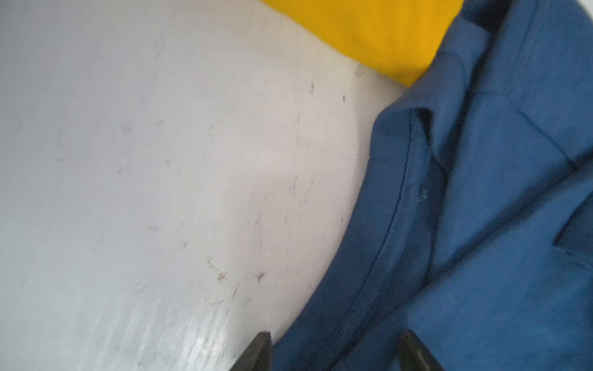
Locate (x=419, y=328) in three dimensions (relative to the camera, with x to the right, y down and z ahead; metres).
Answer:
(0.052, 0.057, 0.091)

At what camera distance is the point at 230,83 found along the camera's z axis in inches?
3.93

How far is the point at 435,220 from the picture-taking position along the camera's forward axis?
97mm

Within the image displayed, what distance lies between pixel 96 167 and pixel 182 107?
0.038 metres

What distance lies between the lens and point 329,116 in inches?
4.11

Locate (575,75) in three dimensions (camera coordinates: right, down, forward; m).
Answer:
(0.126, -0.047, 0.097)

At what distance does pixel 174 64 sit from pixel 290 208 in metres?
0.070

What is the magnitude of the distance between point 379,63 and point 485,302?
11.2cm

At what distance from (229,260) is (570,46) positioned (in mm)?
172

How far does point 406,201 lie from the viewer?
0.097 m

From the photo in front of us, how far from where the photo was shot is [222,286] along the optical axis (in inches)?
3.98

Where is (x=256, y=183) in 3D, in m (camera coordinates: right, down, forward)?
(-0.017, -0.001, 0.102)

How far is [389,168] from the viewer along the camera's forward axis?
9.9 cm

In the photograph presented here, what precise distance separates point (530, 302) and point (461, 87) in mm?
109

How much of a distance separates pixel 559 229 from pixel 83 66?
21.5 cm

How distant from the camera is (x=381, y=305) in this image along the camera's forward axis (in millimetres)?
97

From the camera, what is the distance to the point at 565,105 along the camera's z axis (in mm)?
98

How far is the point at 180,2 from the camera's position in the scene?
0.097 meters
